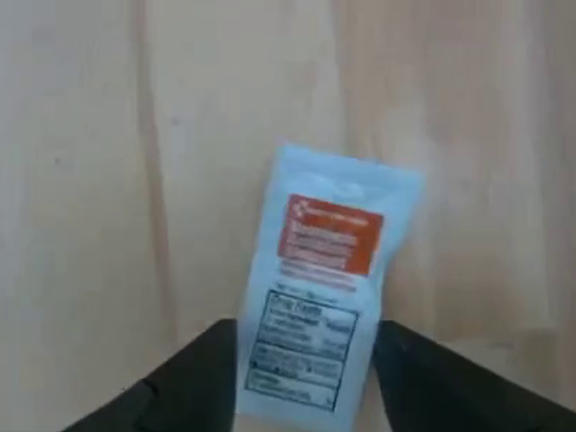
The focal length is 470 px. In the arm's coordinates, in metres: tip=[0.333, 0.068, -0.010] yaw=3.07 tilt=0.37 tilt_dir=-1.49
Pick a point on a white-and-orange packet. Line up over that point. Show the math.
White-and-orange packet: at (317, 286)
Spot straight below the gripper: (311, 338)
Error right in the picture: about 0.001 m
Error up in the picture: about 0.013 m
Picture right, in the arm's axes = (cos(yaw), sin(yaw)) = (cos(3.07), sin(3.07)) = (-0.997, 0.072)
Picture up, in the arm's axes = (-sin(yaw), cos(yaw)) = (-0.072, -0.997)
Move = error right * picture right + error up * picture up = 0.001 * (-0.997, 0.072) + 0.013 * (-0.072, -0.997) = (-0.002, -0.013) m
New position = tip + move = (0.333, 0.068) + (-0.002, -0.013) = (0.331, 0.055) m
Distance to move = sqrt((-0.002)^2 + (-0.013)^2) = 0.013 m
Lined up already (within 0.02 m)? 0.013 < 0.02, so yes
